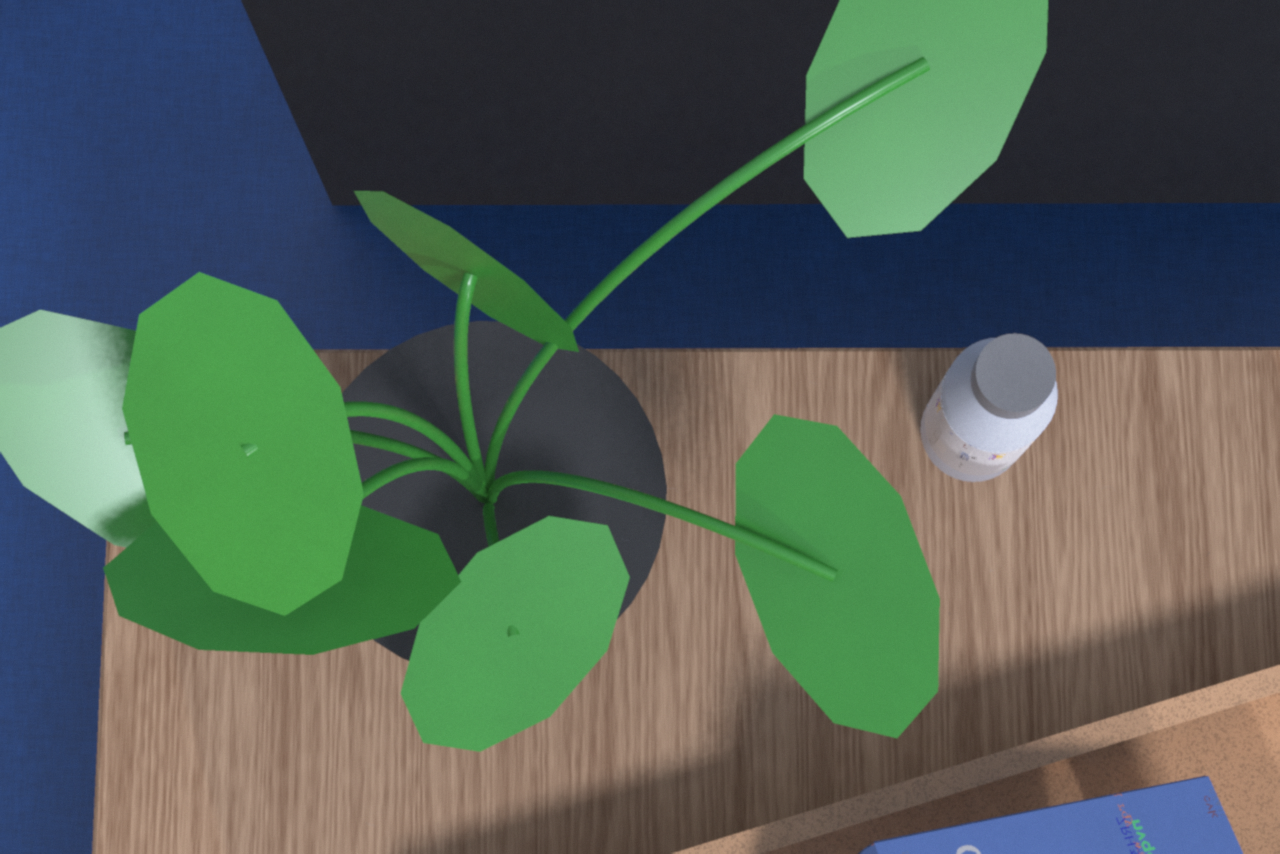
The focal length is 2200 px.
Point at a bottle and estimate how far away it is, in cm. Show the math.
Position in the image: (990, 407)
Opposite edges: (948, 370), (1032, 442)
Size in the image = √((1032 − 948)² + (442 − 370)²) = 111 px
Actual size ≈ 4.2 cm
Distance from the camera = focal length × actual size ÷ size in the image = 2200 × 4.2 ÷ 111 = 83.2 cm
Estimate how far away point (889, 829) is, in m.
0.89
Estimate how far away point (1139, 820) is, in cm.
77.2
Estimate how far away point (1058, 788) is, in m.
0.89
